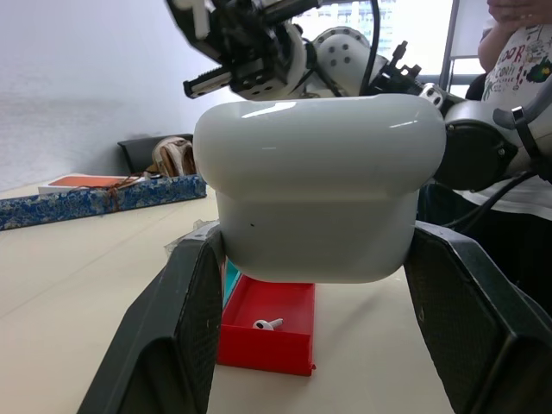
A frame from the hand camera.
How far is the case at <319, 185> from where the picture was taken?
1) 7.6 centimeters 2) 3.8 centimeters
1)
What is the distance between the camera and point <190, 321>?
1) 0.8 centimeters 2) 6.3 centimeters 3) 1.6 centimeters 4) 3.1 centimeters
2)
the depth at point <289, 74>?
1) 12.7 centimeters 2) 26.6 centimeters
2)
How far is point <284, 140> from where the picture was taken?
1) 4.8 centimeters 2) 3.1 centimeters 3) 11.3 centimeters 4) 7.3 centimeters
4)
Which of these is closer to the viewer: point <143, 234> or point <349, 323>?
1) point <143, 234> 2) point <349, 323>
2)
